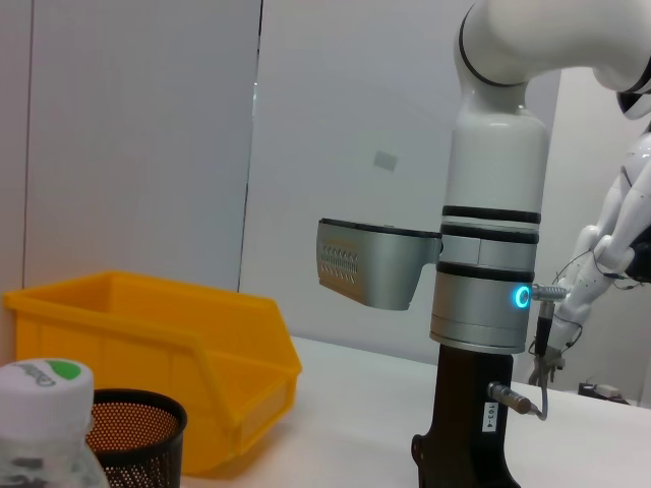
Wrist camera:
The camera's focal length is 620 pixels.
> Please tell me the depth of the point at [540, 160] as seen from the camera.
Maybe 40.7 cm.
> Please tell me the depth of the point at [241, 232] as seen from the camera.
Maybe 90.0 cm.
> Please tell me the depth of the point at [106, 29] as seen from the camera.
Maybe 57.6 cm.
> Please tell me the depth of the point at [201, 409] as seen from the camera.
Maybe 46.6 cm.
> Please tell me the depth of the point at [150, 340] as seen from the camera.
Maybe 47.0 cm.
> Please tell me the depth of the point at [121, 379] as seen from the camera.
Maybe 48.7 cm.
